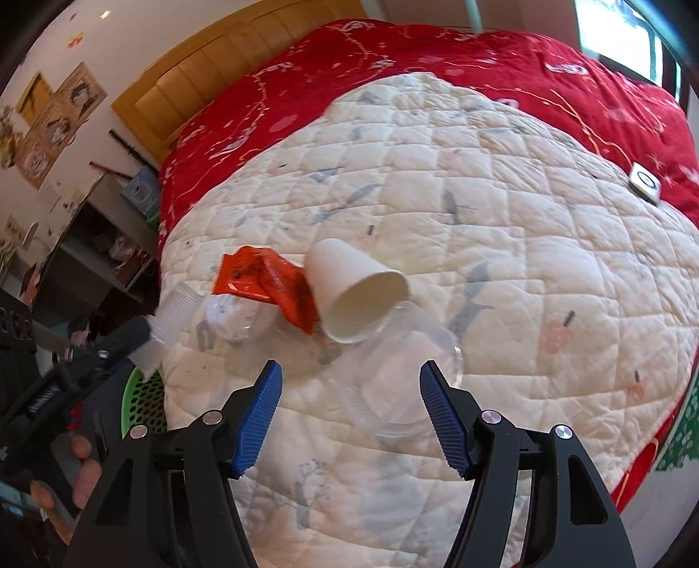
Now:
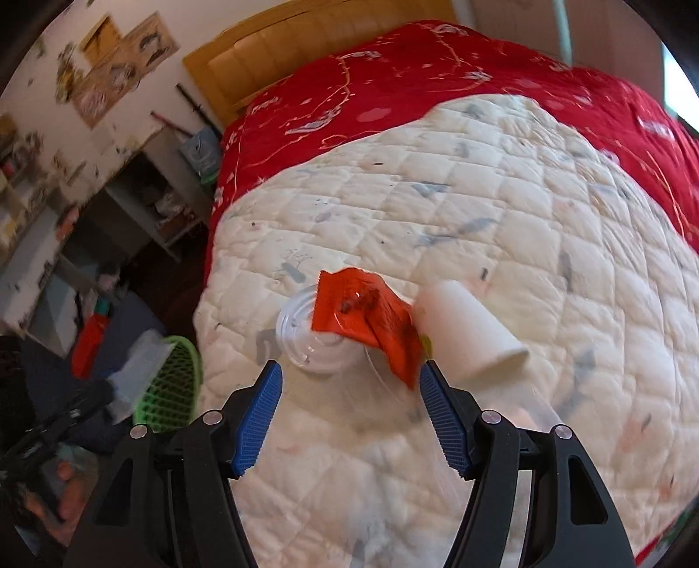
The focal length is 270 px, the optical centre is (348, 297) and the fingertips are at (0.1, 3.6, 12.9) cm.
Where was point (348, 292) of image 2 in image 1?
[239, 262]
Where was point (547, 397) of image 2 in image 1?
[440, 317]
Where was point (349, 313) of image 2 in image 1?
[241, 278]
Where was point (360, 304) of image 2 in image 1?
[250, 270]
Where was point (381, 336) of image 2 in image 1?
[272, 292]
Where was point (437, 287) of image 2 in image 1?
[316, 246]
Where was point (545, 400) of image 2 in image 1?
[438, 319]
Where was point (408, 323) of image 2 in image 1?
[302, 282]
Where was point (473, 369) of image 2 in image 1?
[335, 298]
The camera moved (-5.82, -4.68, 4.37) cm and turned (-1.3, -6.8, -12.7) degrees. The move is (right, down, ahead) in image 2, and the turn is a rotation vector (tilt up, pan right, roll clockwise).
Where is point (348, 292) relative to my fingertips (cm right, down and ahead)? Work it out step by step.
In image 1: (239, 262)
Lens distortion: too large to triangulate
Estimated depth: about 18.2 cm
Right of the camera = (x - centre x) * depth / focal length = (348 - 348) * 18.2 / 270 = 0.0 cm
Down from the camera = (y - centre y) * depth / focal length = (292 - 297) * 18.2 / 270 = -0.3 cm
Offset = (right, down, depth) - fingertips = (0.0, -0.3, 18.2) - (0.1, 3.6, 12.9) = (-0.1, -3.9, 5.3) cm
Between the fingers? no
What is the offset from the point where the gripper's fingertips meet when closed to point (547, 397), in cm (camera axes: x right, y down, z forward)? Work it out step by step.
In image 1: (440, 317)
Lens distortion: too large to triangulate
Estimated depth: about 15.3 cm
Right of the camera: about 15.1 cm
Down from the camera: about 7.6 cm
Offset = (right, down, depth) - fingertips = (15.1, 7.6, 15.3) - (0.1, 3.6, 12.9) = (15.0, 4.0, 2.4) cm
Between the fingers? no
